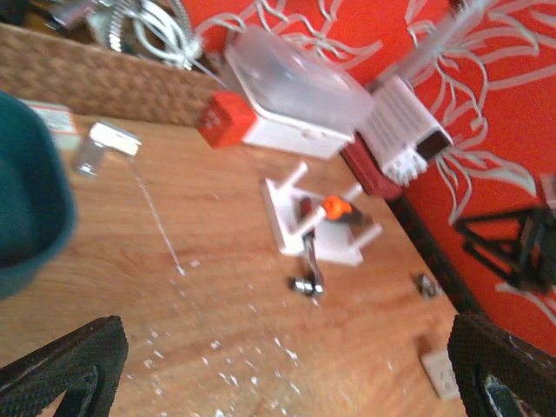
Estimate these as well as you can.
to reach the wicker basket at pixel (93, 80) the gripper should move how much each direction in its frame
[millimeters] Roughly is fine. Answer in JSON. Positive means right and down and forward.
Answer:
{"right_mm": -198, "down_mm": -46, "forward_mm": 292}
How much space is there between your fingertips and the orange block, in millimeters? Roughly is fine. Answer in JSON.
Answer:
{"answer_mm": 406}
